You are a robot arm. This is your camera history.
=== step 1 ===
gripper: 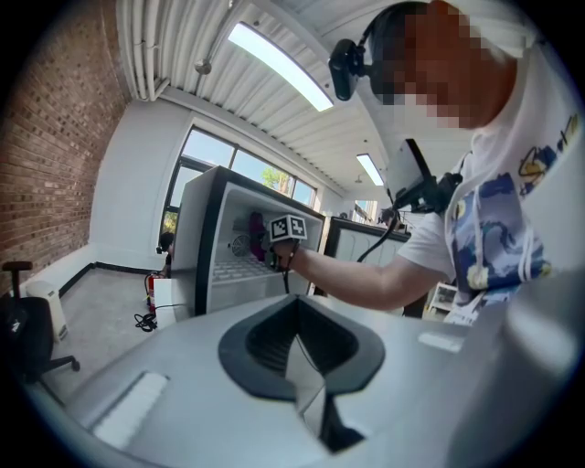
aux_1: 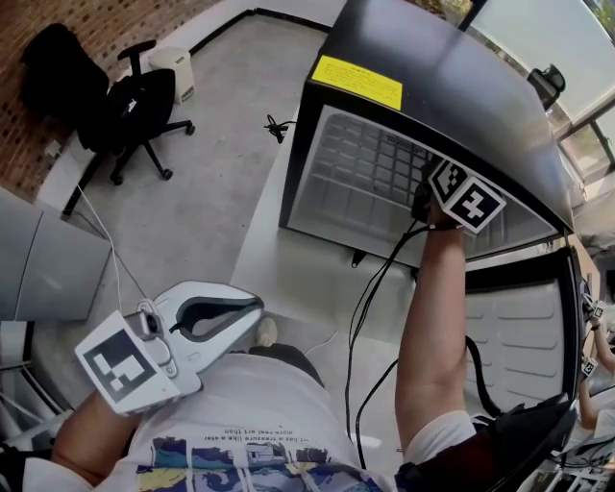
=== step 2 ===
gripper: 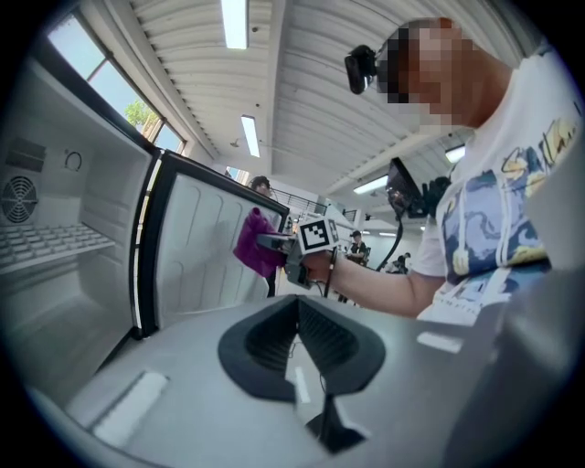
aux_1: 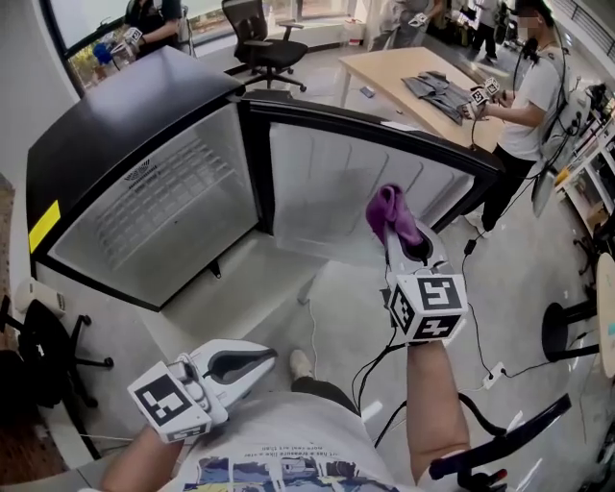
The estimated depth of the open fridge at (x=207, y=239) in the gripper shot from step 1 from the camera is 18.8 cm.
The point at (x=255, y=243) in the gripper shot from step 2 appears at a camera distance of 32.5 cm.
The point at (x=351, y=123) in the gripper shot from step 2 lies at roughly 156.2 cm from the camera.
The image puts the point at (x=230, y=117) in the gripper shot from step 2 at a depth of 195.6 cm.
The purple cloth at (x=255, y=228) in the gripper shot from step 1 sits 45.2 cm from the camera.
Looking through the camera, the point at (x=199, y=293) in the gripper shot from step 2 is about 29.3 cm away.
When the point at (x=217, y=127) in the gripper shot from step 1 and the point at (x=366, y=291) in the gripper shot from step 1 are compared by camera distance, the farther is the point at (x=217, y=127) in the gripper shot from step 1.
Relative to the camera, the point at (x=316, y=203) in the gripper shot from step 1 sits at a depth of 394.7 cm.
